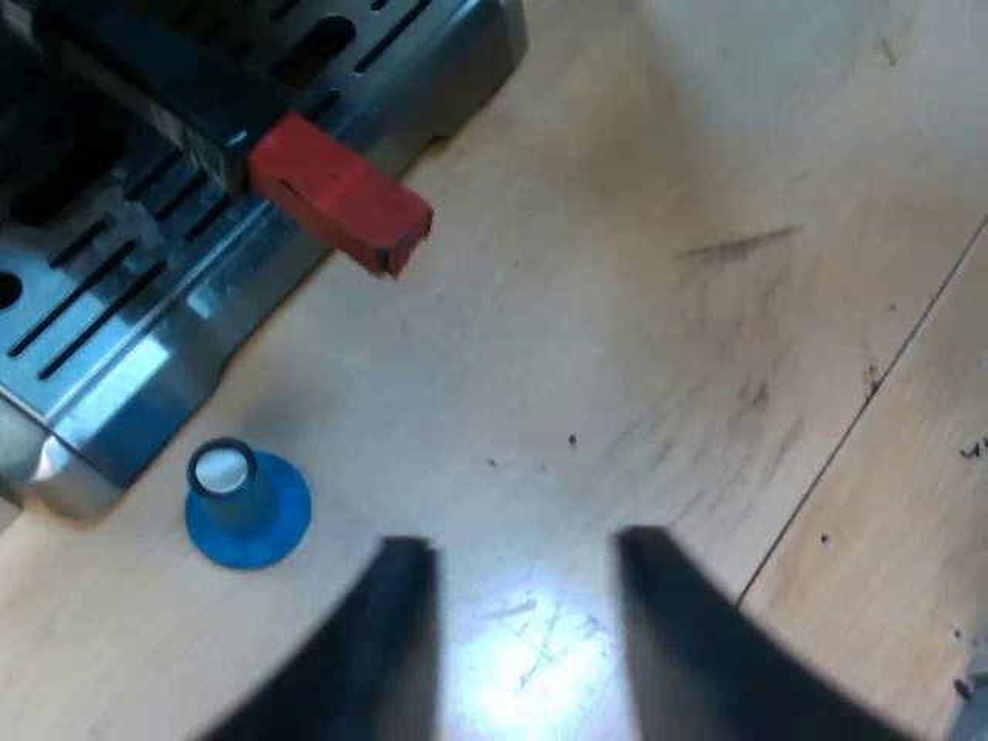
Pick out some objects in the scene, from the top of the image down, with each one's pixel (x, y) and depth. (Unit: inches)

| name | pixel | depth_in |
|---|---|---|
| red block | [331, 190] | 9.6 |
| slotted metal tray | [130, 280] | 14.9 |
| blue round knob | [246, 508] | 14.0 |

